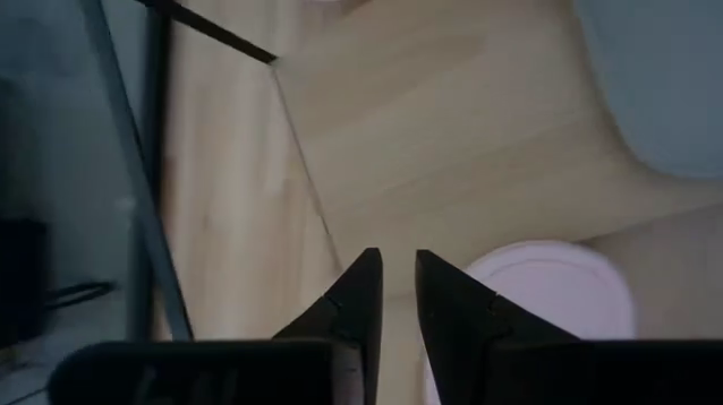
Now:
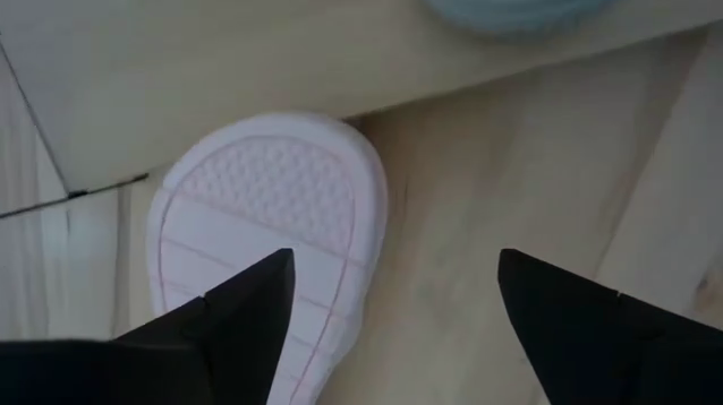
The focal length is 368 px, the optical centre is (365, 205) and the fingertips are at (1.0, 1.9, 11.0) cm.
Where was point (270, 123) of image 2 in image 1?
[541, 251]
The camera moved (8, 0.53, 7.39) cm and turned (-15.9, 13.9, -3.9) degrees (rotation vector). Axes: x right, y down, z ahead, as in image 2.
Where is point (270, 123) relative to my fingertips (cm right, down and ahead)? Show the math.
Same point in image 1: (541, 251)
Lens distortion: small
With the camera's turn undone = (541, 251) rotated by (15.9, -13.9, 3.9) degrees = (441, 156)
Disparity in x = 441 - 270 = 171 px
Pixels from centre = 441 - 365 = 76 px
Depth = (focal length * move right - pixels from centre * move ahead) / disparity = (368 * 8 - 76 * 7.39) / 171 = (2944 - 561.64) / 171 = 2382.36 / 171 = 13.9 cm
Right of the camera = (x - centre x) * depth / focal length = (270 - 365) * 13.9 / 368 = -3.6 cm
Down from the camera = (y - centre y) * depth / focal length = (123 - 205) * 13.9 / 368 = -3.1 cm
Offset = (right, down, depth) - fingertips = (-3.6, -3.1, 13.9) - (1.0, 1.9, 11.0) = (-4.6, -5.0, 2.9) cm
Between the fingers? no
